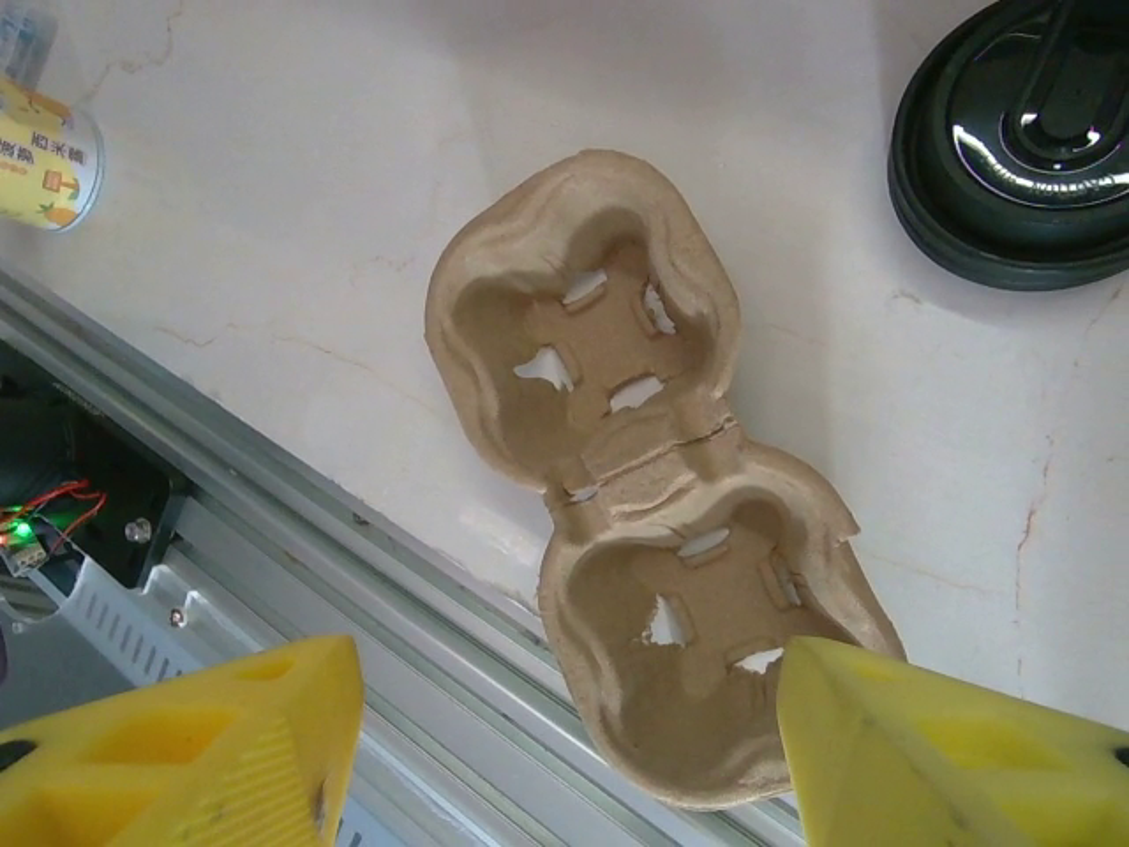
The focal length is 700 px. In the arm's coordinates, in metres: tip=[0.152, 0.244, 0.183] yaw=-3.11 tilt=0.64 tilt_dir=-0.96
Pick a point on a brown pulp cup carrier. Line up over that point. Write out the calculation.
Brown pulp cup carrier: pixel (699, 551)
Spot straight below the gripper: (746, 540)
Error right in the picture ≈ -0.017 m
Error up in the picture ≈ -0.005 m
Picture right, in the arm's axes = (cos(yaw), sin(yaw)) = (cos(-3.11), sin(-3.11)) = (-1.000, -0.032)
Picture up, in the arm's axes = (-sin(yaw), cos(yaw)) = (0.032, -1.000)
Move = error right · picture right + error up · picture up = -0.017 · (-1.000, -0.032) + (-0.005) · (0.032, -1.000) = (0.017, 0.006) m
Goal = tip + move = (0.152, 0.244) + (0.017, 0.006) = (0.169, 0.250) m
Length of the move = √(0.017² + 0.006²) = 0.018 m
Lined up before the move (within 0.02 m)? 0.018 < 0.02, so yes
